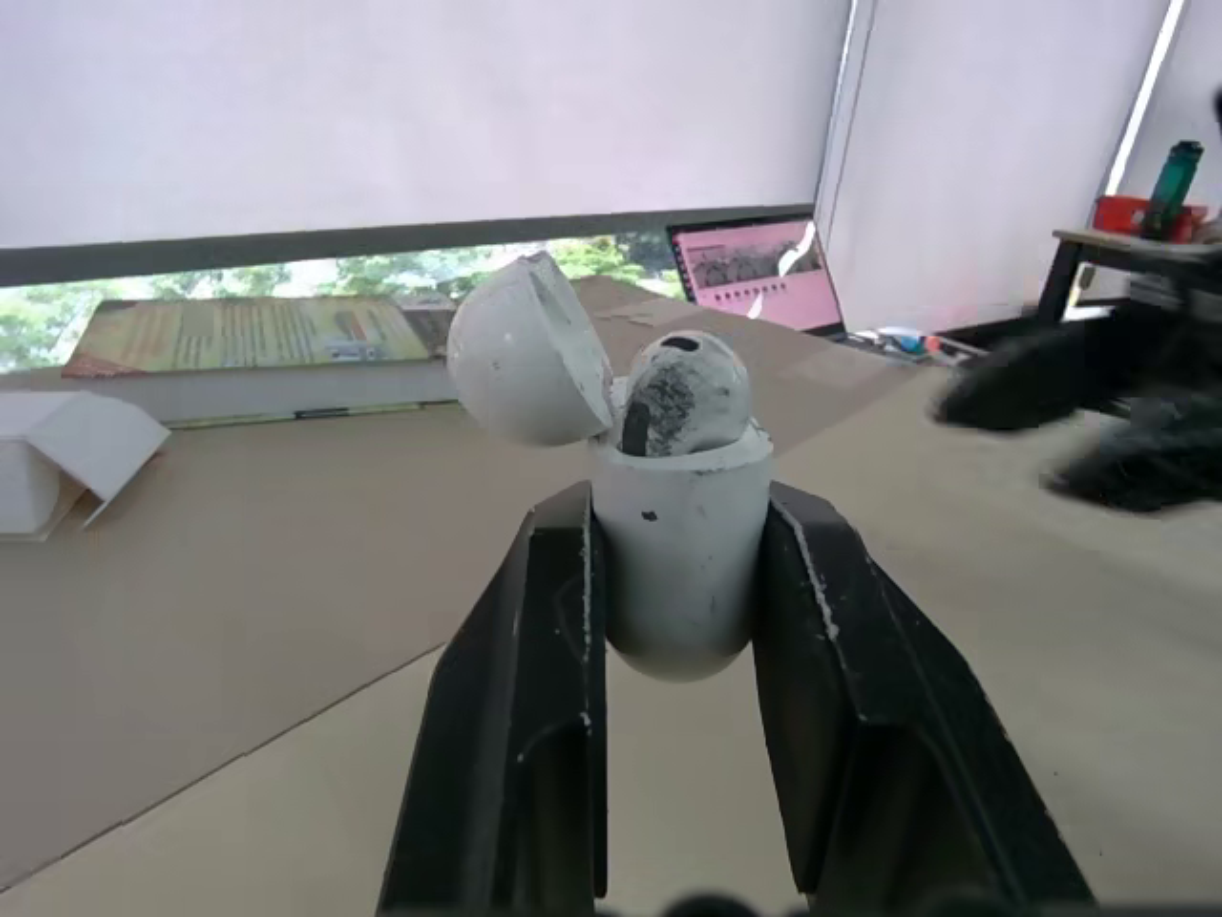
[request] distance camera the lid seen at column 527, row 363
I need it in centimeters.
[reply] That's 7.7 cm.
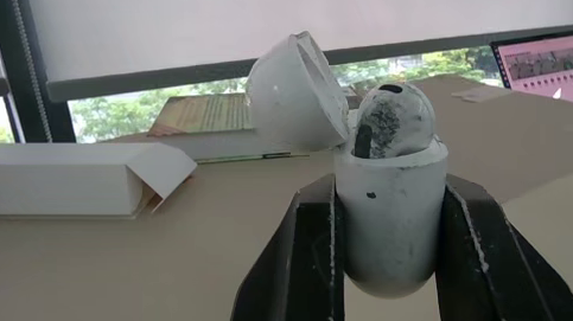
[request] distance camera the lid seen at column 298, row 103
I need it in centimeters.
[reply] That's 7.5 cm.
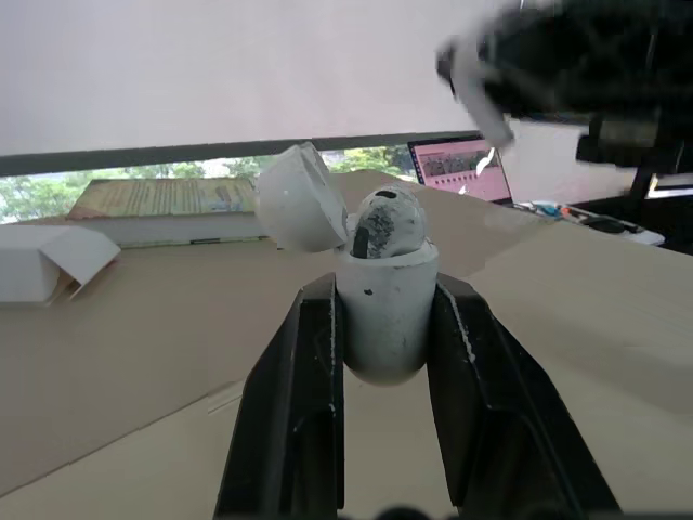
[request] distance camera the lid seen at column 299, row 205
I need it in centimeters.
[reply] That's 7.8 cm.
